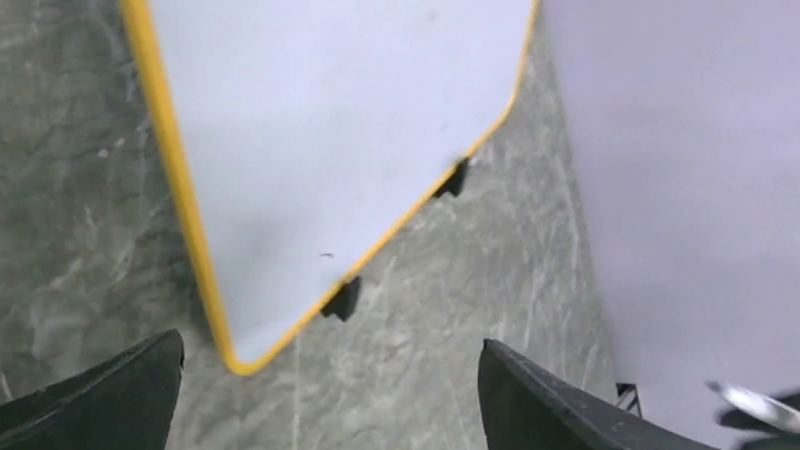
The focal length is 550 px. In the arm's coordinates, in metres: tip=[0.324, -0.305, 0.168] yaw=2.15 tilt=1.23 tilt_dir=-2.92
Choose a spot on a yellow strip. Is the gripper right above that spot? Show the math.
Yellow strip: pixel (202, 262)
Going straight down, the gripper lands at: (111, 363)
Gap right in the image: about 0.003 m
Gap up in the image: about 0.037 m
Image right, in the arm's axes = (cos(yaw), sin(yaw)) = (cos(2.15), sin(2.15)) = (-0.547, 0.837)
Image up, in the arm's axes = (-sin(yaw), cos(yaw)) = (-0.837, -0.547)
Move = gap right * image right + gap up * image up = 0.003 * (-0.547, 0.837) + 0.037 * (-0.837, -0.547) = (-0.033, -0.018) m
New position = tip + move = (0.324, -0.305) + (-0.033, -0.018) = (0.291, -0.323) m
Distance to move = sqrt((-0.033)^2 + (-0.018)^2) = 0.038 m
Lined up (within 0.02 m)? 0.038 >= 0.02, so no
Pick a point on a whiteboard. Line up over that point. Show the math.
Whiteboard: pixel (322, 77)
Going straight down, the gripper lands at: (111, 363)
Gap right in the image: about 0.035 m
Gap up in the image: about 0.117 m
Image right, in the arm's axes = (cos(yaw), sin(yaw)) = (cos(2.15), sin(2.15)) = (-0.547, 0.837)
Image up, in the arm's axes = (-sin(yaw), cos(yaw)) = (-0.837, -0.547)
Move = gap right * image right + gap up * image up = 0.035 * (-0.547, 0.837) + 0.117 * (-0.837, -0.547) = (-0.117, -0.035) m
New position = tip + move = (0.324, -0.305) + (-0.117, -0.035) = (0.207, -0.340) m
Distance to move = sqrt((-0.117)^2 + (-0.035)^2) = 0.122 m
Lined up before moving (within 0.02 m)? 0.122 >= 0.02, so no
